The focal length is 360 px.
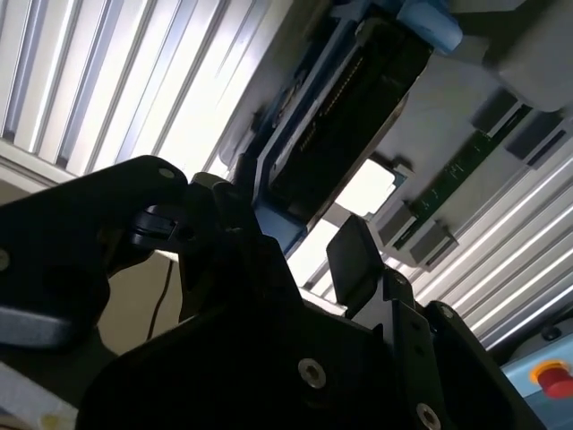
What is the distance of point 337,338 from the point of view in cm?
7.7

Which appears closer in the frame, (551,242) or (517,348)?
(551,242)

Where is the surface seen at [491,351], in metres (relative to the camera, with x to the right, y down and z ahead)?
(0.229, 0.153, 0.391)

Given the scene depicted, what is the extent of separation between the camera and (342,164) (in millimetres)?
116

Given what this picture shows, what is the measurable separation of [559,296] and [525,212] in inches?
4.63

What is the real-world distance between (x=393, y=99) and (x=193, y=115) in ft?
0.618

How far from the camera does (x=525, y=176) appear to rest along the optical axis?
0.285 m

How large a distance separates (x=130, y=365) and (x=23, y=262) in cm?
2.7

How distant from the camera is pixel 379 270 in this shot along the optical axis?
0.122 metres

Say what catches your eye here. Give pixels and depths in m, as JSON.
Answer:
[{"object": "disk", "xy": [358, 99], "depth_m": 0.106}]

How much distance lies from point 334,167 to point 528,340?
1.222 feet

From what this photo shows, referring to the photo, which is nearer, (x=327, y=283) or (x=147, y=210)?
(x=147, y=210)

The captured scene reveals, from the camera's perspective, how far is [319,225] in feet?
1.009

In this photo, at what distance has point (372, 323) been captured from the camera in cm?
9.9

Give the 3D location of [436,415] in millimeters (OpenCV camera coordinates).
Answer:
(29, 39, 68)

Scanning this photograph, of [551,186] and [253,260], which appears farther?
[551,186]

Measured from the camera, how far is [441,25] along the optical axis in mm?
87

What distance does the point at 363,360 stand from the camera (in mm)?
76
